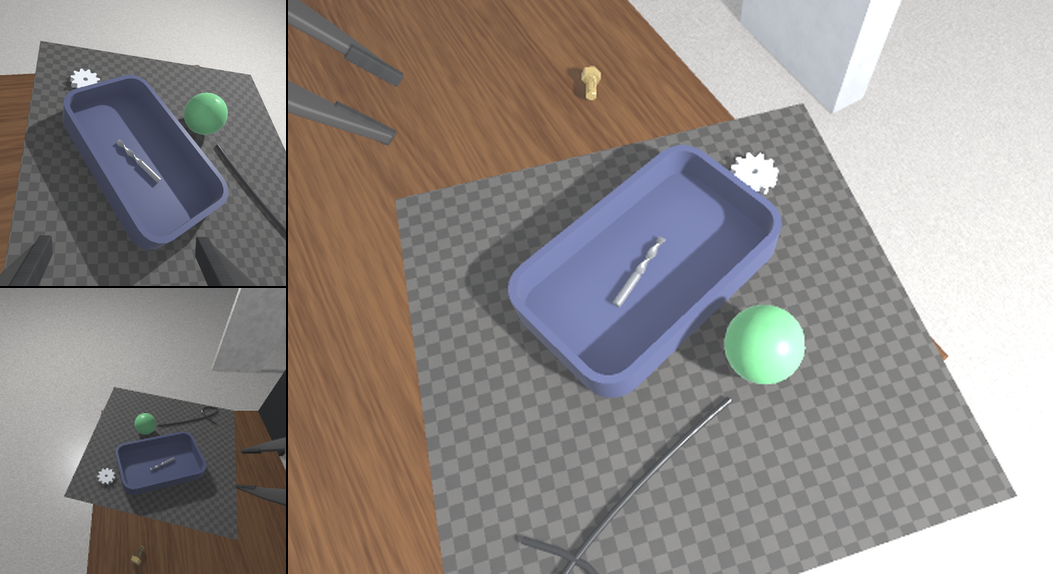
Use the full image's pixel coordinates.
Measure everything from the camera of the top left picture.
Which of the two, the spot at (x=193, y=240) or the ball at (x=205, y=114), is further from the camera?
The ball at (x=205, y=114).

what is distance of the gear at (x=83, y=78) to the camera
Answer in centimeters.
41.8 centimeters.

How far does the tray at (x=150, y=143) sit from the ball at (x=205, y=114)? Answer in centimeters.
9.2 centimeters.

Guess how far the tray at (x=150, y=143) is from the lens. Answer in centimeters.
39.6 centimeters.

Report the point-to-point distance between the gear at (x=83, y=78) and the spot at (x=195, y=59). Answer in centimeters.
182.0 centimeters.

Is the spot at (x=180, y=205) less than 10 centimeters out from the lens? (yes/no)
No.

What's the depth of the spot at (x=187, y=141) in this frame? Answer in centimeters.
37.8 centimeters.

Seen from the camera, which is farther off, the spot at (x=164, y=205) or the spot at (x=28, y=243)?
The spot at (x=164, y=205).

